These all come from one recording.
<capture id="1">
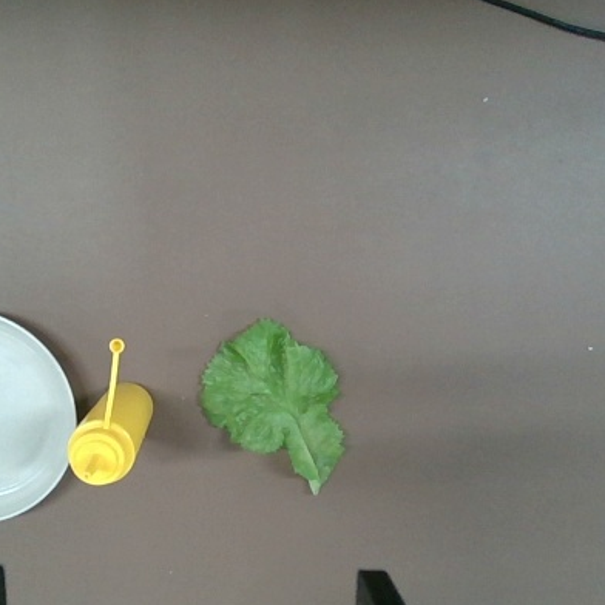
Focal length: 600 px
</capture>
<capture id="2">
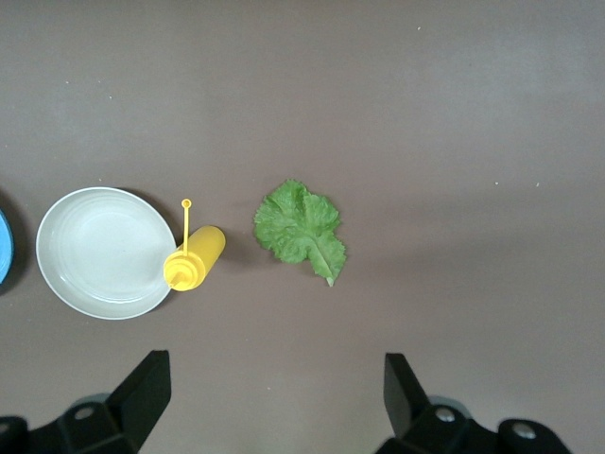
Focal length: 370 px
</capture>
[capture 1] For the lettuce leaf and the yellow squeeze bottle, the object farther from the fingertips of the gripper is the lettuce leaf.
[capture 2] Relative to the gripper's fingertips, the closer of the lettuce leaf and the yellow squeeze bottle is the yellow squeeze bottle.
